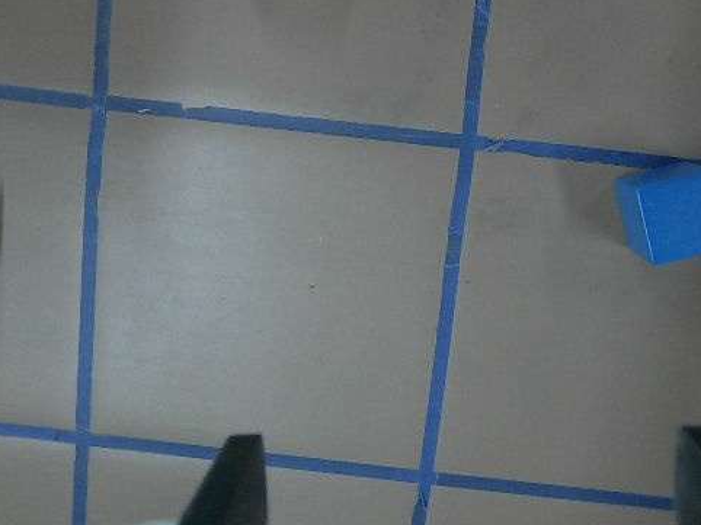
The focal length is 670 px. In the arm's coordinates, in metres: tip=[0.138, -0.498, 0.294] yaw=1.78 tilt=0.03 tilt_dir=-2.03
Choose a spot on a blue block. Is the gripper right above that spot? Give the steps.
Blue block: at (672, 208)
Where the gripper would land: (445, 255)
Offset right in the image ≈ 0.133 m
Offset up in the image ≈ 0.034 m
Image right, in the arm's axes = (cos(yaw), sin(yaw)) = (cos(1.78), sin(1.78)) = (-0.208, 0.978)
Image up, in the arm's axes = (-sin(yaw), cos(yaw)) = (-0.978, -0.208)
Move = offset right · image right + offset up · image up = 0.133 · (-0.208, 0.978) + 0.034 · (-0.978, -0.208) = (-0.061, 0.123) m
Target = tip + move = (0.138, -0.498) + (-0.061, 0.123) = (0.077, -0.375) m
Length of the move = √((-0.061)² + 0.123²) = 0.137 m
Lined up (within 0.02 m)? 0.137 ≥ 0.02, so no
